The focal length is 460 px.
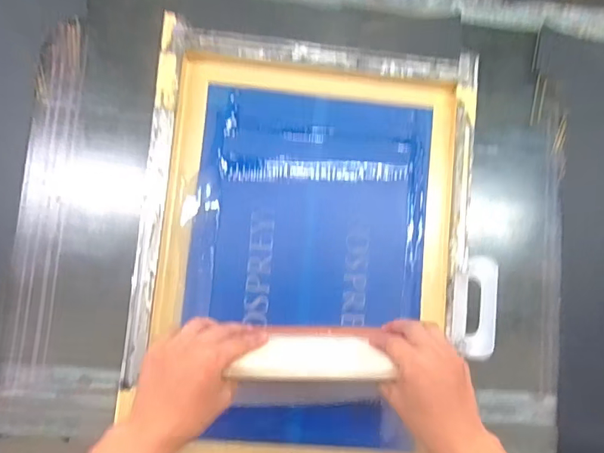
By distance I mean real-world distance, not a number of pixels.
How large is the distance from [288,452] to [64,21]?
0.601 meters

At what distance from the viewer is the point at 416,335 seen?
0.452m

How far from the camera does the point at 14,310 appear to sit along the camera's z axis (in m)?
0.574

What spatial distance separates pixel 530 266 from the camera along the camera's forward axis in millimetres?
588

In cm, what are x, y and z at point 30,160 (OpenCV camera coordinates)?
(-33.0, -7.8, 61.0)

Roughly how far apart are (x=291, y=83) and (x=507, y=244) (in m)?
0.350

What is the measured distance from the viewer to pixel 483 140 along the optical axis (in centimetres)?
62.4

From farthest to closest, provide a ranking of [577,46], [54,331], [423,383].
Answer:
[577,46] > [54,331] > [423,383]

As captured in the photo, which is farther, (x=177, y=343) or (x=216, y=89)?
(x=216, y=89)

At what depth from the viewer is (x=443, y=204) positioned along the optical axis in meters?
0.585

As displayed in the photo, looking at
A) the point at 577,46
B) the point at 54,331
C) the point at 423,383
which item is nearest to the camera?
the point at 423,383

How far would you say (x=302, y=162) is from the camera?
608 millimetres

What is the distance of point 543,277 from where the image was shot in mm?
583

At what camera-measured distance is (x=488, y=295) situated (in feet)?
1.726

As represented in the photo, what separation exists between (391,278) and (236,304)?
0.198 metres

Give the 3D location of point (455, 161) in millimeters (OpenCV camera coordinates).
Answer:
(198, -83, 588)

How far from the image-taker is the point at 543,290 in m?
0.581

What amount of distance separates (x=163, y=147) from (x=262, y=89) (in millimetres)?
142

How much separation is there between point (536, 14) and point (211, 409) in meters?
0.654

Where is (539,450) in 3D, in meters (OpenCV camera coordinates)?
(0.309, 0.291, 0.555)

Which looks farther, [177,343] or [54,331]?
[54,331]

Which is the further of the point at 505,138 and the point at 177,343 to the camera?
the point at 505,138

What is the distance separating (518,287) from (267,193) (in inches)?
13.88
